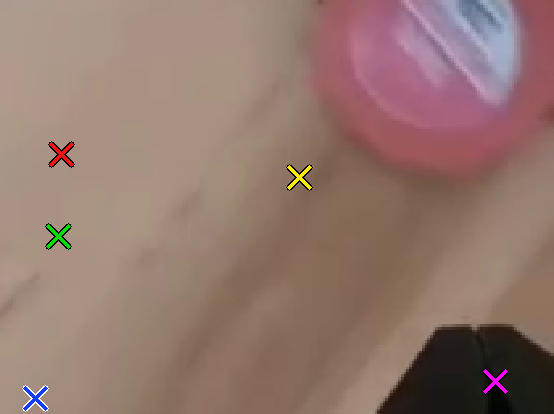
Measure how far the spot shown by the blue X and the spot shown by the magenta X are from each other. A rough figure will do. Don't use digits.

eighteen centimetres

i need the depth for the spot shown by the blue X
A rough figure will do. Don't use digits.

twenty-five centimetres

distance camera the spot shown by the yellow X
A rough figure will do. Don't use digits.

twenty-four centimetres

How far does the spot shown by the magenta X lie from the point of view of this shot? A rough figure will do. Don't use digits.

nine centimetres

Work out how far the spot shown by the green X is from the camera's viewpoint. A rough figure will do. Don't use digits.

twenty-four centimetres

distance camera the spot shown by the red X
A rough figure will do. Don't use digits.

twenty-four centimetres

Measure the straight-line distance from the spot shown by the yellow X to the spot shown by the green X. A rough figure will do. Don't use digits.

six centimetres

